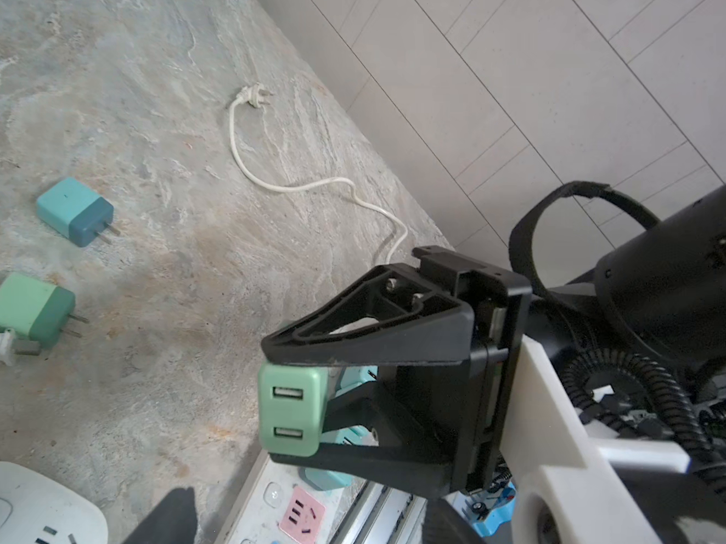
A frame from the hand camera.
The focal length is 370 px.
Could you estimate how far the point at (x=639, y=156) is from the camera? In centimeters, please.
approx. 59.1 centimeters
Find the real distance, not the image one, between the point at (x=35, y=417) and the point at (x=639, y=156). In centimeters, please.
approx. 75.7 centimeters
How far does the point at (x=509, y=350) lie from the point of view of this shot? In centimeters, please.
approx. 16.1 centimeters
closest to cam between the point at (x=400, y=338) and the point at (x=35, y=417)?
the point at (x=400, y=338)
